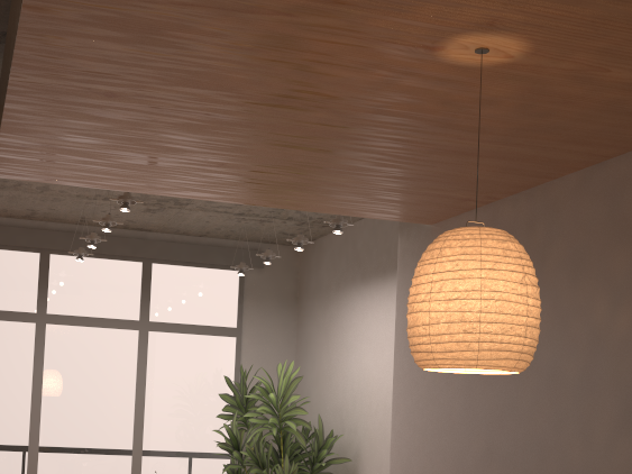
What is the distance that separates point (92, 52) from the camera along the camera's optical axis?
3.42m

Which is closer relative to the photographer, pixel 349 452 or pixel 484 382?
pixel 484 382

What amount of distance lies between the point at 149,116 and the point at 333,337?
5.52 meters

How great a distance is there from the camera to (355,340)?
8.87 metres

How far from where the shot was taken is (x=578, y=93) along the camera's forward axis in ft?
12.2

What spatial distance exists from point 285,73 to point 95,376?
6.62m

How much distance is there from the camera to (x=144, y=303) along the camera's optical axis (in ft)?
32.3

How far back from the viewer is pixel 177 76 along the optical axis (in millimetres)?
3641

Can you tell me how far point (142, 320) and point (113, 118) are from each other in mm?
5876

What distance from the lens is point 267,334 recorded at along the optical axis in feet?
33.7

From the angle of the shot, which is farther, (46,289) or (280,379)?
(46,289)

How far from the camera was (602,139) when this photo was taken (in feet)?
14.0

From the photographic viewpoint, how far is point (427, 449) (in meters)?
5.83

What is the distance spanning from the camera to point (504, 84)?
12.0 ft

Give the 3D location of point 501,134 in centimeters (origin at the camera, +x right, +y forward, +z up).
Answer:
(76, 423, 41)

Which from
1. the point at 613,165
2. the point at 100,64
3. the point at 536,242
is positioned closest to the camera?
the point at 100,64

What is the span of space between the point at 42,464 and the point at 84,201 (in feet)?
8.65

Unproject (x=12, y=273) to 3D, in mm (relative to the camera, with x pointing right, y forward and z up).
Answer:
(-2938, 9454, -343)

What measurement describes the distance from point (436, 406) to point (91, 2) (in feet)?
11.5

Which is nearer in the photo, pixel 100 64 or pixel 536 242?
pixel 100 64

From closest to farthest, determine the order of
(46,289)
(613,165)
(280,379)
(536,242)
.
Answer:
(613,165), (536,242), (280,379), (46,289)

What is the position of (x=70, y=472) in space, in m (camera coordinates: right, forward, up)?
(-2.39, 9.33, -2.28)

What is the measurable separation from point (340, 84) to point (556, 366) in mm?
1870
